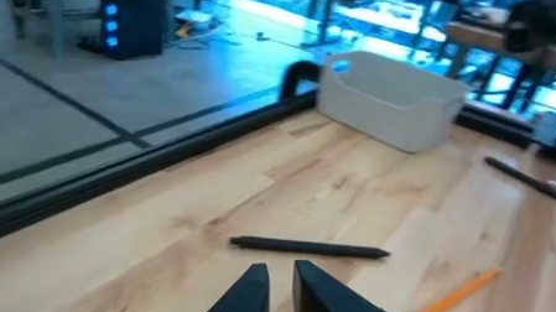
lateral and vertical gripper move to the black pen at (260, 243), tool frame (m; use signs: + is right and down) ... [0.01, 0.09]
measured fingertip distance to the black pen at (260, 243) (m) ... 0.24
